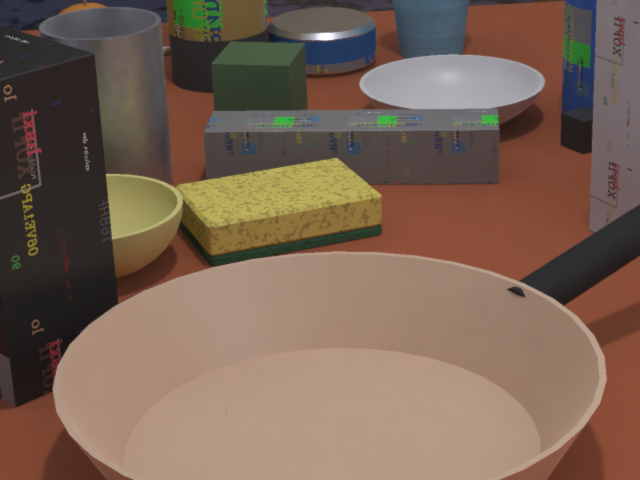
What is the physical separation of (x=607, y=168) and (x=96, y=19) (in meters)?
0.341

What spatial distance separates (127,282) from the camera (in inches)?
35.12

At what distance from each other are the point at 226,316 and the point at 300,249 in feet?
0.459

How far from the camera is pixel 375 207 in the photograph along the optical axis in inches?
36.67

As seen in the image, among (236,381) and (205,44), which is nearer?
(236,381)

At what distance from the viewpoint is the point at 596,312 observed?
0.836 meters

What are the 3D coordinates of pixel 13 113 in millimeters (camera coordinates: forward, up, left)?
(718, 57, 138)

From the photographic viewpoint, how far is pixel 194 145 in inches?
43.19

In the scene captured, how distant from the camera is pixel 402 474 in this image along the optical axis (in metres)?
0.688

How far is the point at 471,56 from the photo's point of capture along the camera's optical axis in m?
1.169

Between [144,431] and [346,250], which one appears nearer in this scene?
[144,431]

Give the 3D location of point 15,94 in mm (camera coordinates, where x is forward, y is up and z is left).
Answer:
(716, 65, 137)

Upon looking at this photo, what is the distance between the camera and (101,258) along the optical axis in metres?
0.776

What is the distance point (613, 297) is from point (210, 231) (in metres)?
0.226

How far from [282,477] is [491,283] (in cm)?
15.5

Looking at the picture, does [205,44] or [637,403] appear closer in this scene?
[637,403]

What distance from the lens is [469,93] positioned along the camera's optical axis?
45.63 inches
